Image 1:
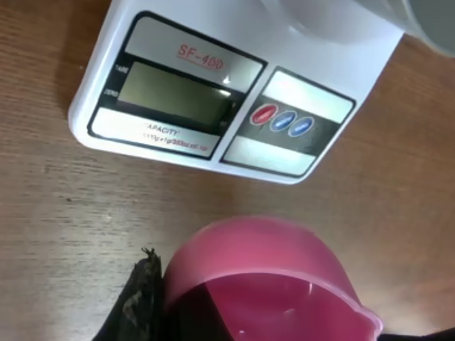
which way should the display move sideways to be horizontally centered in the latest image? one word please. right
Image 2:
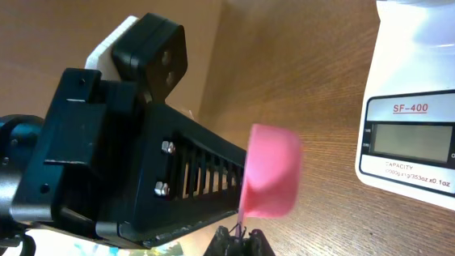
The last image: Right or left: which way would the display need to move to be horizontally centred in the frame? left
